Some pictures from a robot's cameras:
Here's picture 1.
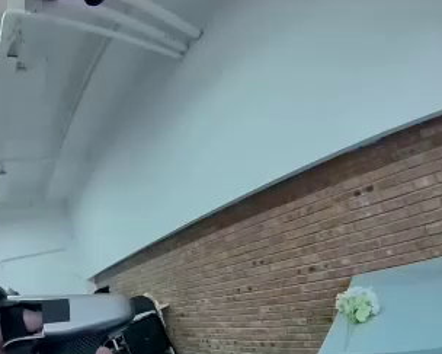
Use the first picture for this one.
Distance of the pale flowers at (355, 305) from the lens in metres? approximately 0.56 m
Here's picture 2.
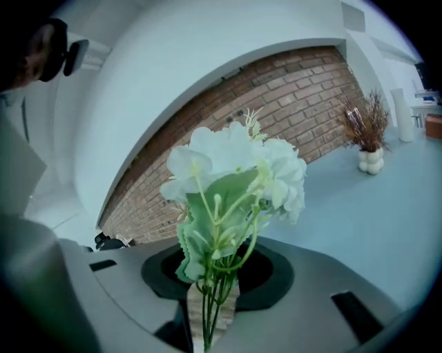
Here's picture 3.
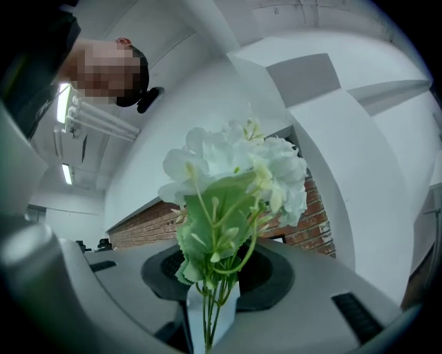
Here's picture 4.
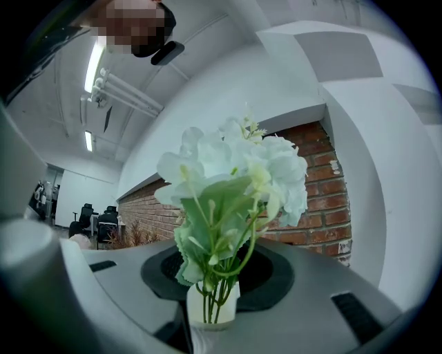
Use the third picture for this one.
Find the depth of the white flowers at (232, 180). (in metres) approximately 0.07 m
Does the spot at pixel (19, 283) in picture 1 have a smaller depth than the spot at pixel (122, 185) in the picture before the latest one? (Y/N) N
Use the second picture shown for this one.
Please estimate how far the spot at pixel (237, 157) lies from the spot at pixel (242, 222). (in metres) approximately 0.05 m
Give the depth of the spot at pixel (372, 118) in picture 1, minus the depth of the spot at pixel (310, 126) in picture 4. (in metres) 0.64 m
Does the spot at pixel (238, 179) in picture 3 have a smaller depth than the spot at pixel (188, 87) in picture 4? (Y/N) Y
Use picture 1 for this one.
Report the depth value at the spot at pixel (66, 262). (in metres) approximately 3.49 m
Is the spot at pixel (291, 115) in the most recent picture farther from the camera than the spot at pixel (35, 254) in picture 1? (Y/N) N
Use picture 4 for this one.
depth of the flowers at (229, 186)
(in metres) approximately 0.07 m
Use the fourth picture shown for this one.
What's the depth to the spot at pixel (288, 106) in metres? approximately 0.32 m
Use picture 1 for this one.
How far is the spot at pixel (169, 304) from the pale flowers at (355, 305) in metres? approximately 2.05 m
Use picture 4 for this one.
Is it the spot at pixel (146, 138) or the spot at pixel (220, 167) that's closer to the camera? the spot at pixel (220, 167)
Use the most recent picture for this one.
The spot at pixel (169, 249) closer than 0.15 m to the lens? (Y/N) Y
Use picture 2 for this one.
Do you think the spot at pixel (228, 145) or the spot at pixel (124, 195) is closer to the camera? the spot at pixel (228, 145)
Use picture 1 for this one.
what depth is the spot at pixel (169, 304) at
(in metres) approximately 2.06 m
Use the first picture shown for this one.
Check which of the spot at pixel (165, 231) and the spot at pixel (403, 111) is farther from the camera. the spot at pixel (165, 231)
